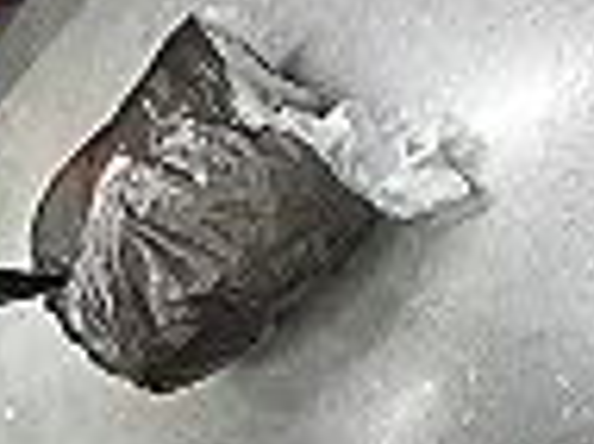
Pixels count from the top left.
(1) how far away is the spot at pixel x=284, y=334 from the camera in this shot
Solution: 63.6 cm.
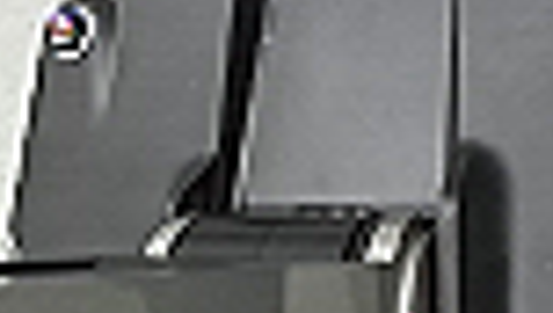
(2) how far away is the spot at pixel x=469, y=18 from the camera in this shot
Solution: 45.0 cm.
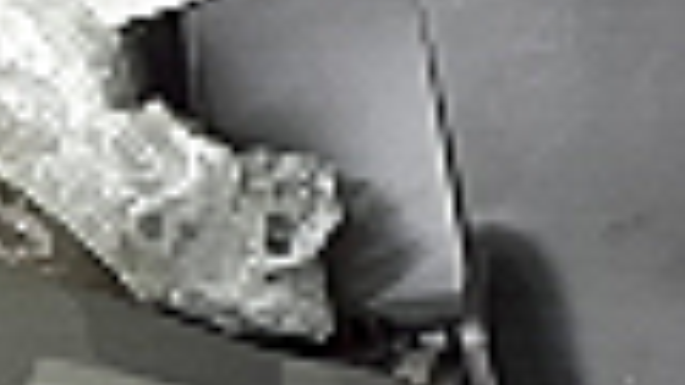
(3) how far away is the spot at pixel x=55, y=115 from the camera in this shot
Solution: 32.7 cm.
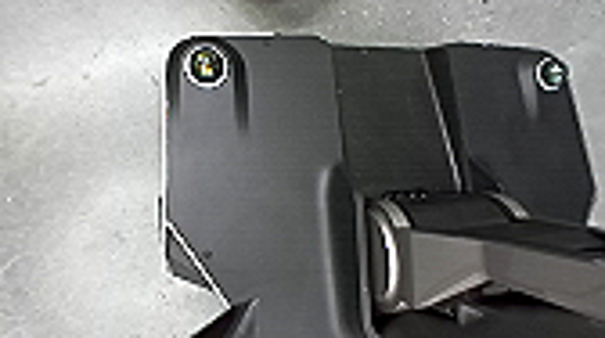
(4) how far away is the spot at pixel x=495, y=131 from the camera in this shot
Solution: 50.5 cm.
